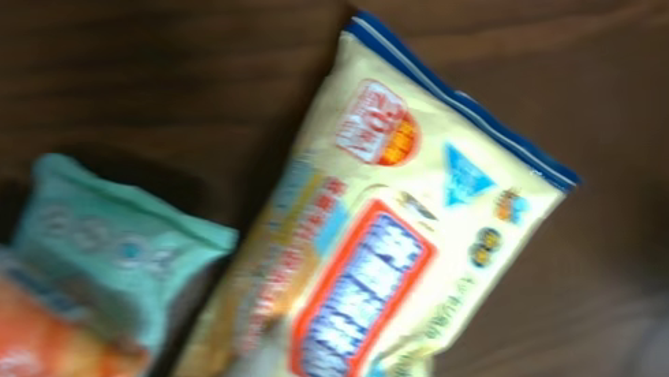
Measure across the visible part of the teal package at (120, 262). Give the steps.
True span ≈ 6.4 cm
Edge pixels: (23, 219), (181, 290)
Span in pixels = √((181 − 23)² + (290 − 219)²) = 173 px
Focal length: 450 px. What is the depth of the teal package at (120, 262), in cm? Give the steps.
Depth = focal length × true span / span in pixels = 450 × 6.4 / 173 = 16.6 cm
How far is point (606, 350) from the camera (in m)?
0.269
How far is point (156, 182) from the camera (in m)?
0.197
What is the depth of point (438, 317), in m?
0.203
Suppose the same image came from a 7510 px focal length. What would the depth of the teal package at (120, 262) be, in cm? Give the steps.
Depth = focal length × true span / span in pixels = 7510 × 6.4 / 173 = 277.8 cm
